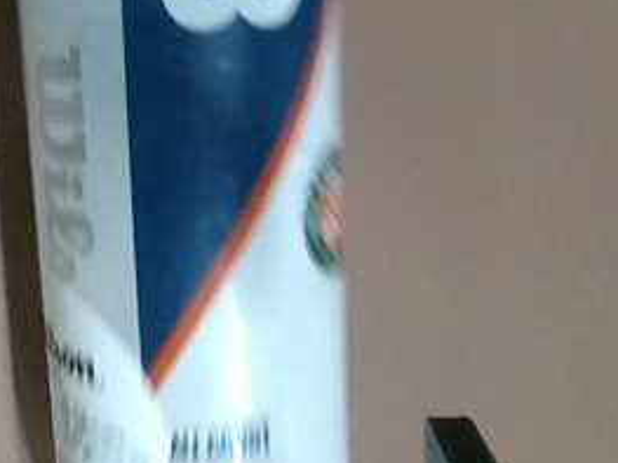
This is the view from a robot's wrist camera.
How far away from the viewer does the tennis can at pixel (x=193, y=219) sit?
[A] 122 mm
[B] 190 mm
[B] 190 mm
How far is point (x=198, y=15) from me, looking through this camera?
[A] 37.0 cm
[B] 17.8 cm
[B] 17.8 cm
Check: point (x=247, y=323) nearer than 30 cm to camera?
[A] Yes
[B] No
[A] Yes
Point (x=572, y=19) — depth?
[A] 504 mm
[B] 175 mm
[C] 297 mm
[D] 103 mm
[C] 297 mm
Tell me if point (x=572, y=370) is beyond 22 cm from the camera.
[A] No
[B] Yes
[B] Yes
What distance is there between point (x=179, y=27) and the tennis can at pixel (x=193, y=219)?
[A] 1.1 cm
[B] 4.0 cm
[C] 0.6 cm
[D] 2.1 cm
[B] 4.0 cm
